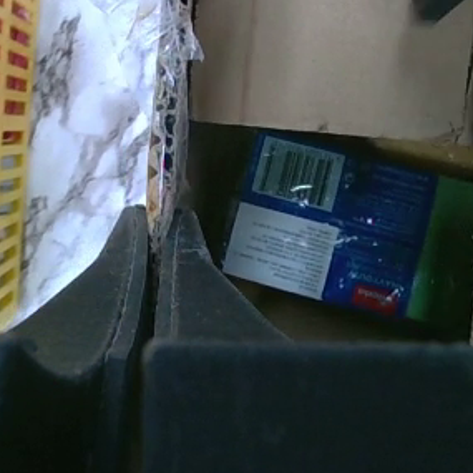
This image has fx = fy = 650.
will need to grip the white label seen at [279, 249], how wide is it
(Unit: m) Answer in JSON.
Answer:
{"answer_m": 0.049}
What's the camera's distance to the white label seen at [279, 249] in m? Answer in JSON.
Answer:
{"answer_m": 0.317}
